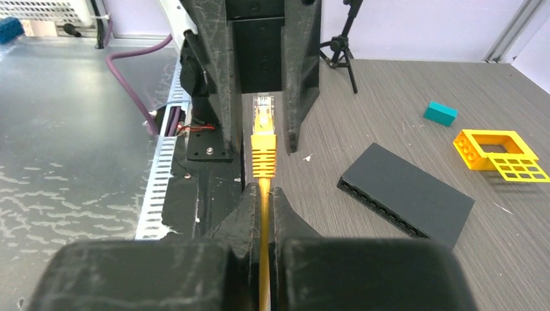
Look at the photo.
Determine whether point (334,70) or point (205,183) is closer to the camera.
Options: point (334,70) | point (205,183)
point (205,183)
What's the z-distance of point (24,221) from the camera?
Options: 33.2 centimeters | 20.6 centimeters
33.2 centimeters
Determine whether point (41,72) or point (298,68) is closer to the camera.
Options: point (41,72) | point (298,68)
point (298,68)
